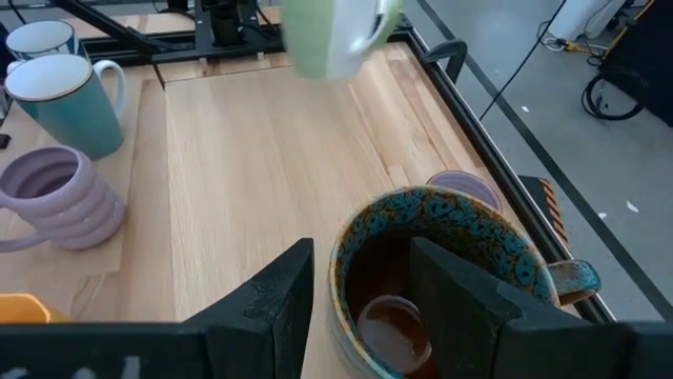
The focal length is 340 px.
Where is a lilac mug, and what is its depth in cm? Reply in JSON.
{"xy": [82, 196], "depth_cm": 36.5}
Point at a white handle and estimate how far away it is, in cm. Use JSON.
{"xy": [365, 43], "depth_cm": 29.7}
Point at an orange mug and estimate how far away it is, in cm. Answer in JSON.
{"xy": [24, 310], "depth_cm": 29.6}
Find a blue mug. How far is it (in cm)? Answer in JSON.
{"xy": [53, 84], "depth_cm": 41.6}
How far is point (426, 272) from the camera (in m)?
0.09
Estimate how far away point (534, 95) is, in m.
2.02
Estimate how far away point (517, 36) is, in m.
2.39
